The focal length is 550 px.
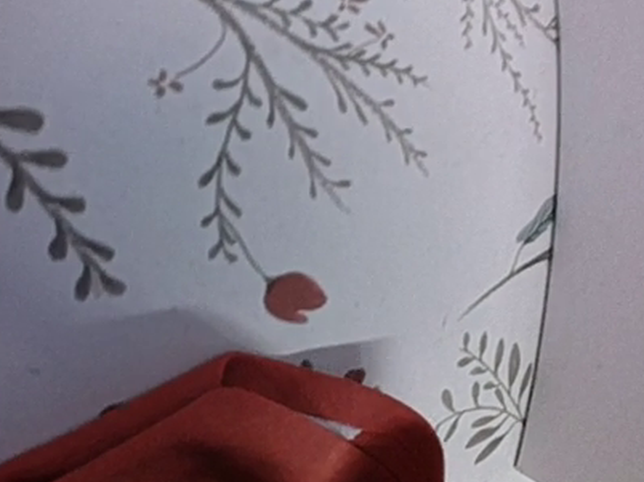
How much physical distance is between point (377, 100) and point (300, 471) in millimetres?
65

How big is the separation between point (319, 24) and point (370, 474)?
0.257 ft

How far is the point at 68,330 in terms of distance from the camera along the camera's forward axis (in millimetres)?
74

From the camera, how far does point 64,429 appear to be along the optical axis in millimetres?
76

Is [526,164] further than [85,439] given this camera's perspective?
Yes

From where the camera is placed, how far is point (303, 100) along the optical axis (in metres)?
0.088

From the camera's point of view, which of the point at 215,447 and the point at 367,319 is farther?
the point at 367,319

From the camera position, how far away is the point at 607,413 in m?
0.115

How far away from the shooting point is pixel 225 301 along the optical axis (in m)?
0.087

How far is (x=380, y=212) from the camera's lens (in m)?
0.100

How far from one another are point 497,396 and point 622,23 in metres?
0.094

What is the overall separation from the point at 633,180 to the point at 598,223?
0.014 meters

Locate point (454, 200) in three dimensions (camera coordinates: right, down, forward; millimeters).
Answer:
(27, -8, 110)

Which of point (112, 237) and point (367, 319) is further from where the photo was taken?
point (367, 319)

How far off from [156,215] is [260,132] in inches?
0.84

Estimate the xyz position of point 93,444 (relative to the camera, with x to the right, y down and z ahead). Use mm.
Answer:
(-35, 32, 76)

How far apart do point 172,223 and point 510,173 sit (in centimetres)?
7.6

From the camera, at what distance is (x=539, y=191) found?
0.125 metres

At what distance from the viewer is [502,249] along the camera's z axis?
120 millimetres

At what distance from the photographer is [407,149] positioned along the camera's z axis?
0.332ft

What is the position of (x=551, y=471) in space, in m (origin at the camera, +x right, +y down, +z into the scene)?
(0.063, 0.061, 0.130)
